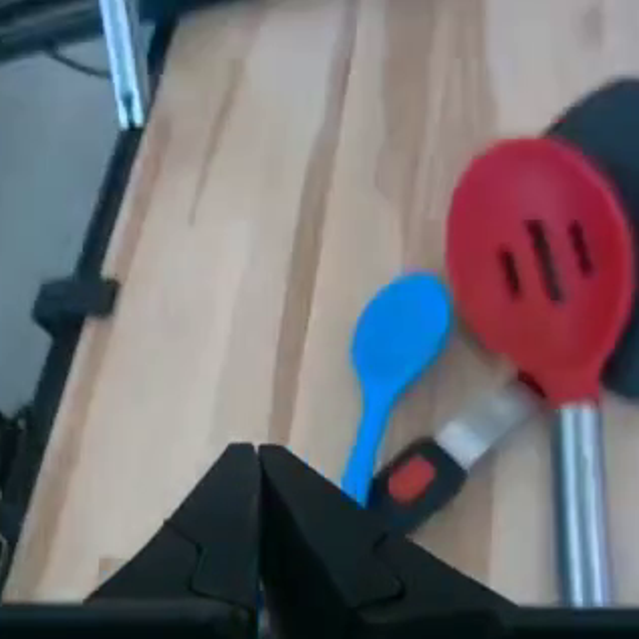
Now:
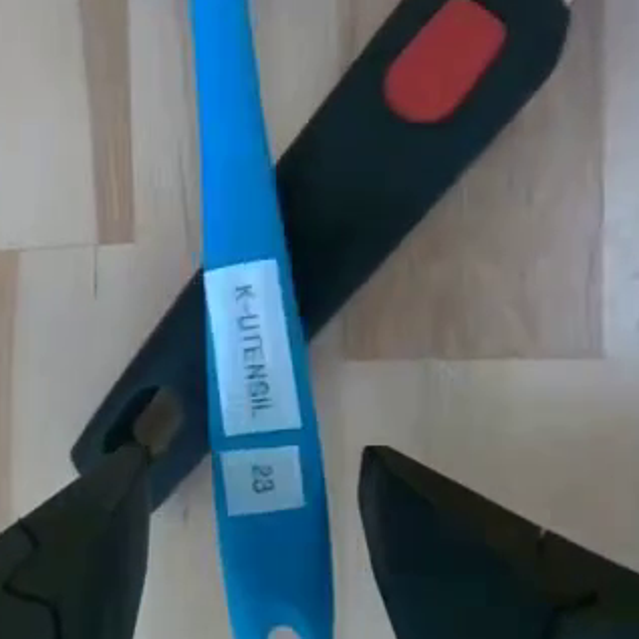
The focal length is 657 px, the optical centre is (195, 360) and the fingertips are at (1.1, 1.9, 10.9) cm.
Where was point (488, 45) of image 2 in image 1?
[429, 476]
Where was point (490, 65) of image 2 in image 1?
[429, 484]
